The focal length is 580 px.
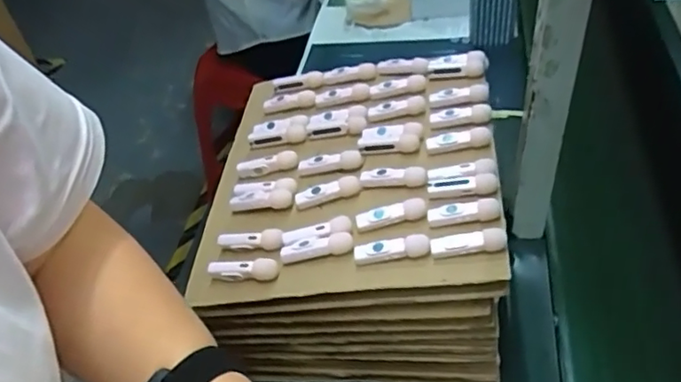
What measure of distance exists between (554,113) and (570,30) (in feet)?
0.300

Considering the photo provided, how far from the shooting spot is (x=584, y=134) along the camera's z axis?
0.690 m

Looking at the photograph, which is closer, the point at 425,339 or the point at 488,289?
the point at 488,289

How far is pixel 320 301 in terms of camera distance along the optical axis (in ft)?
1.704

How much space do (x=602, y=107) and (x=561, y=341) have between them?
0.275 m

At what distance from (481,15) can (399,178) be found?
59.6cm

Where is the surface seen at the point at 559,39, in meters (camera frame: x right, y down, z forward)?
(0.198, -0.137, 0.520)

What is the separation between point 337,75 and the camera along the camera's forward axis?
731 mm

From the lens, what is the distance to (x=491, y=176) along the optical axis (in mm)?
533

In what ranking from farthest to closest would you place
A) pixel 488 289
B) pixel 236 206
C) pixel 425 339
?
pixel 236 206 > pixel 425 339 > pixel 488 289

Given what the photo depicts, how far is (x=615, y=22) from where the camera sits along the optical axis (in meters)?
0.541

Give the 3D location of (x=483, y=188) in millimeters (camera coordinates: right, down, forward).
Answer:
(133, -2, 532)

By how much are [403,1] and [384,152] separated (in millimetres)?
659

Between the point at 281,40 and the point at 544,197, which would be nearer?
the point at 544,197

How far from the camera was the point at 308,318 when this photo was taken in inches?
21.31

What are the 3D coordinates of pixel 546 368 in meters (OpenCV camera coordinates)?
(0.223, 0.192, 0.607)

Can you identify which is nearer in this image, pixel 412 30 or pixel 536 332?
pixel 536 332

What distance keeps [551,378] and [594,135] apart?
29.3 cm

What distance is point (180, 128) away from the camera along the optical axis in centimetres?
220.6

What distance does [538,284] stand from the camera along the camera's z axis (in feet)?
2.151

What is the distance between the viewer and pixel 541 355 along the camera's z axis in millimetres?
615

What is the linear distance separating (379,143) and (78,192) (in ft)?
1.099

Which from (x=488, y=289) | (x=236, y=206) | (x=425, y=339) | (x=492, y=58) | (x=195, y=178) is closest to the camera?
(x=488, y=289)
